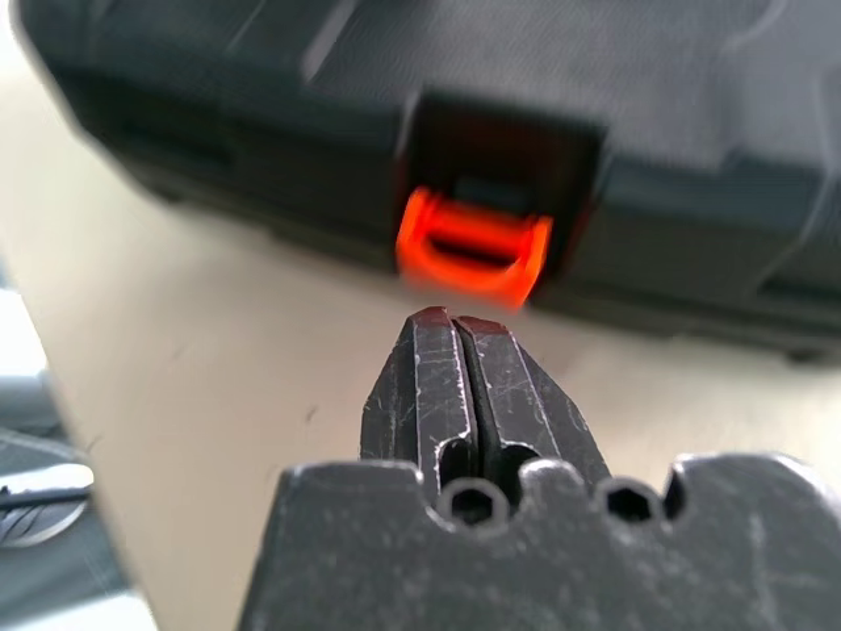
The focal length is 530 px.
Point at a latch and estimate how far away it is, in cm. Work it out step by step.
Position in the image: (475, 250)
Edge pixels: (398, 231), (544, 265)
Apparent span = sqrt((544 - 398)**2 + (265 - 231)**2) = 150 px
Actual span ~ 3.1 cm
Distance = focal length * actual span / apparent span = 530 * 3.1 / 150 = 11.0 cm
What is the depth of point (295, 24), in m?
0.109
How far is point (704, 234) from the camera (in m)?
0.094
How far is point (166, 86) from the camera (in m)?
0.109
